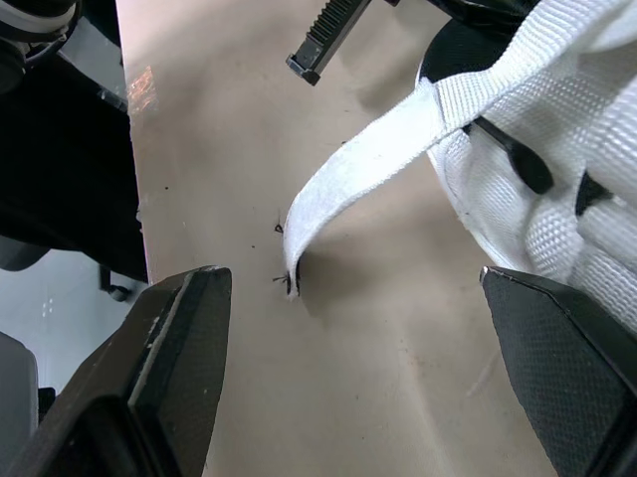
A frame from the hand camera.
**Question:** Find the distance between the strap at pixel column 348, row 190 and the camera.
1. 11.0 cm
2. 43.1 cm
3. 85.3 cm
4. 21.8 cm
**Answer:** 1

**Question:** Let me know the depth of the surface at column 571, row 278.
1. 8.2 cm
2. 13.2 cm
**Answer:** 1

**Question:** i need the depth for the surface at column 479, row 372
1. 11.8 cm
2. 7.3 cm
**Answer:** 1

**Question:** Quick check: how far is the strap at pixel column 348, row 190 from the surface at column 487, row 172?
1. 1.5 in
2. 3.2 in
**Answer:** 1

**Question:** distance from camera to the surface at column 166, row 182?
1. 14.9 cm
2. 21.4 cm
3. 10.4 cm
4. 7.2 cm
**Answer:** 2

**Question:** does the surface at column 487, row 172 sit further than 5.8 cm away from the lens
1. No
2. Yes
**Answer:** 2

